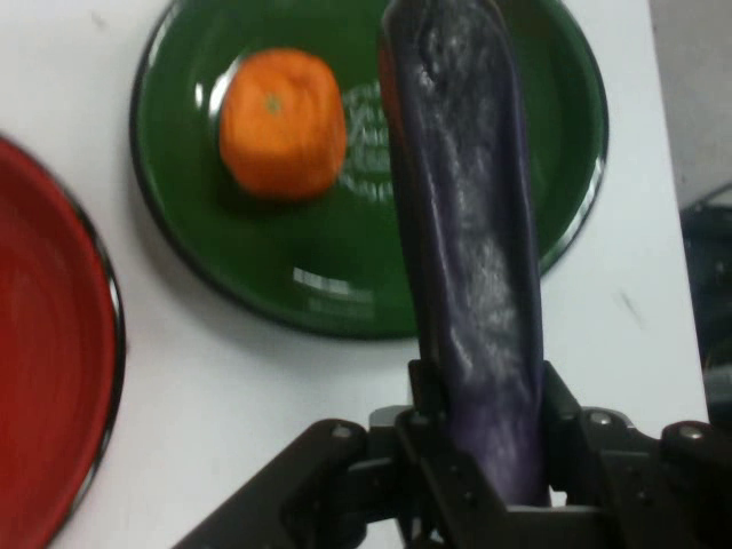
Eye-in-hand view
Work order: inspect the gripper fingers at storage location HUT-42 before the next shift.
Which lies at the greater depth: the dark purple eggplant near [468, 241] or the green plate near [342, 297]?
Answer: green plate
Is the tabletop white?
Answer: Yes, it's white.
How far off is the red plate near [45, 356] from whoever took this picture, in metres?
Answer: 0.319
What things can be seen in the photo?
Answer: Eggplant, orange fruit, green plate, red plate, black gripper
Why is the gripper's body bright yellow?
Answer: The gripper isn't bright yellow; it is black.
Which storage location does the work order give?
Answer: The work order gives storage location HUT-42.
